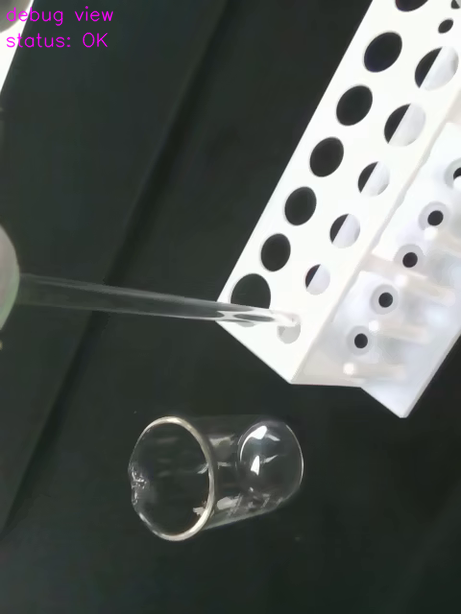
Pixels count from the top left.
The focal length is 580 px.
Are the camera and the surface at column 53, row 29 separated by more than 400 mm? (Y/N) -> Y
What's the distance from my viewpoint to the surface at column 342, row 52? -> 422 mm
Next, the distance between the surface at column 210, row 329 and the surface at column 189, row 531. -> 176 mm
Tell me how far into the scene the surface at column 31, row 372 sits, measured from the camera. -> 625 mm
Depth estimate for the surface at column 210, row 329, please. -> 469 mm
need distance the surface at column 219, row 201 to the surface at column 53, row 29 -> 366 mm
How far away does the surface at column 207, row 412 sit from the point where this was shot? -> 461 mm
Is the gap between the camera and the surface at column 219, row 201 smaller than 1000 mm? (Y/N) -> Y
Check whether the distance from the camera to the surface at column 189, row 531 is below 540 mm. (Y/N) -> Y
